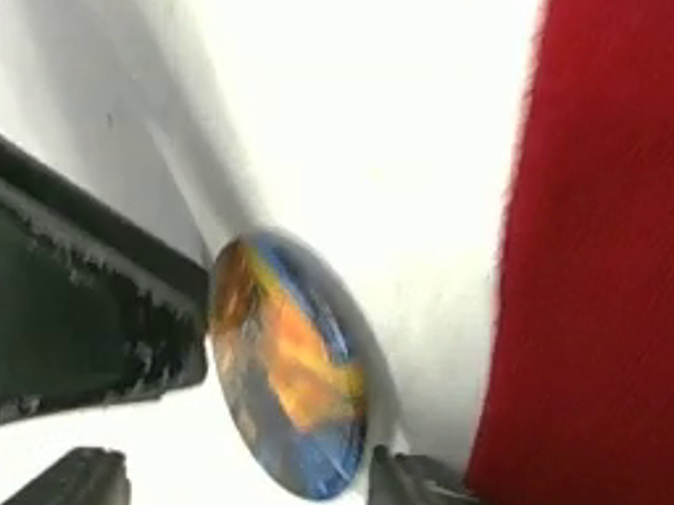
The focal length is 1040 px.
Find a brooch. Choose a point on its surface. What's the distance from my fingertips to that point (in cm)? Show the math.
Where the fingertips would meet: at (232, 416), depth ≈ 14.9 cm
Brooch: at (293, 364), depth ≈ 15.4 cm
Forward = object depth - fingertip depth = 15.4 - 14.9 = 0.5 cm
Right of the fingertips ≈ 0.9 cm
Down from the fingertips ≈ -0.7 cm
Distance = √(forward² + right² + down²) = √(0.5² + 0.9² + (-0.7)²) = 1.2 cm
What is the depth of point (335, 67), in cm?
12.6
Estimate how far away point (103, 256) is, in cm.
14.9
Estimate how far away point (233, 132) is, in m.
0.153
